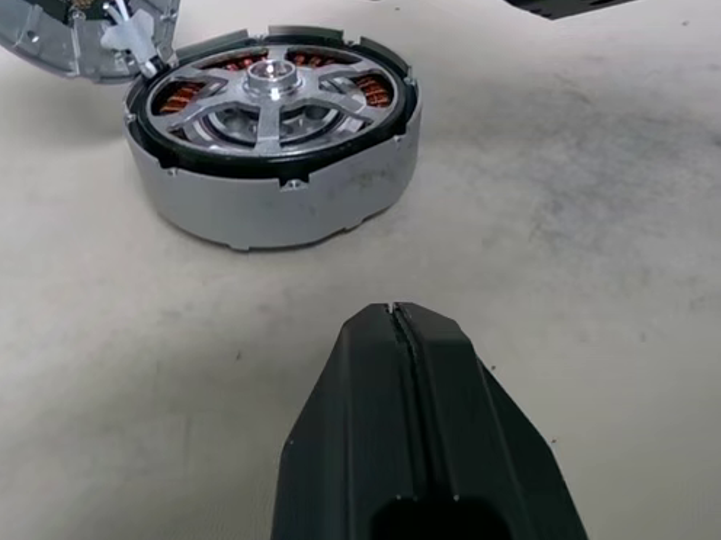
Which is further off, the spoked rotor @ [272, 86] or the motor housing @ [272, 206]? Return JSON.
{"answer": "spoked rotor"}

Which is further off, the spot at pixel [711, 172] or the spot at pixel [551, 289]? Return JSON.
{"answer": "spot at pixel [711, 172]"}

Which is further off, the spot at pixel [297, 460] or the spot at pixel [239, 299]? Return JSON.
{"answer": "spot at pixel [239, 299]"}

Which is further off, the spot at pixel [180, 243] or the spot at pixel [15, 447]? Return JSON.
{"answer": "spot at pixel [180, 243]"}

